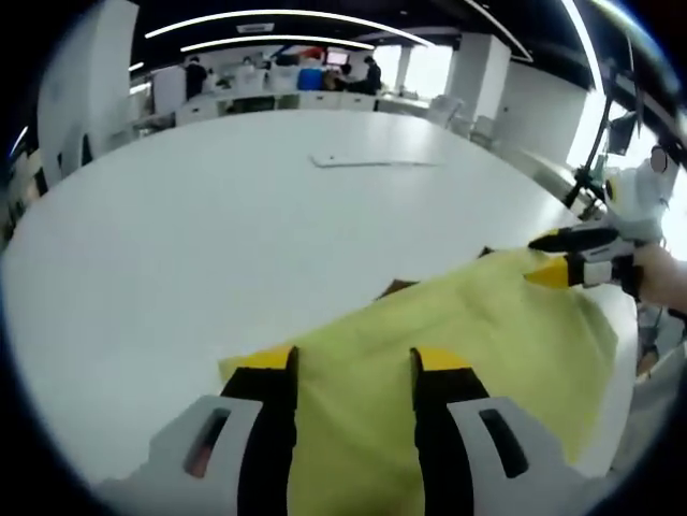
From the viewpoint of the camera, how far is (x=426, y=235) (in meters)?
0.231

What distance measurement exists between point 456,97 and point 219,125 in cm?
447.6

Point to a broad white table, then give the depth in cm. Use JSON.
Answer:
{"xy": [215, 215], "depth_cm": 21.1}

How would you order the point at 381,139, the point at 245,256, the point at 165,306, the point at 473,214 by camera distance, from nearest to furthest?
the point at 165,306 < the point at 245,256 < the point at 473,214 < the point at 381,139

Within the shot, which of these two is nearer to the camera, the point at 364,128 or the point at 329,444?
the point at 329,444

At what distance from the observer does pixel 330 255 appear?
19.1cm

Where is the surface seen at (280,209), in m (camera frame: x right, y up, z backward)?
(-0.077, 0.047, -0.232)

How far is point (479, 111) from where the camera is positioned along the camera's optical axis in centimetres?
299.7

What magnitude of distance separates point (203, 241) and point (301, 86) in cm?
229.0

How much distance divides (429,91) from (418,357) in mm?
6754

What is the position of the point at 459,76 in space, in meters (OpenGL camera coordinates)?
(2.037, 3.344, -2.997)

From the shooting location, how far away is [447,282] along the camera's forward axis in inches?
7.02

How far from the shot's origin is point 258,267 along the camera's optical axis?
6.70 inches

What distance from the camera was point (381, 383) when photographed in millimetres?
109

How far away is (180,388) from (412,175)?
0.390 m

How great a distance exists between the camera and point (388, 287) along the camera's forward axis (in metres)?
0.174

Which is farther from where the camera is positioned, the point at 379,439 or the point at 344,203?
the point at 344,203

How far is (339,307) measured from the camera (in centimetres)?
15.4
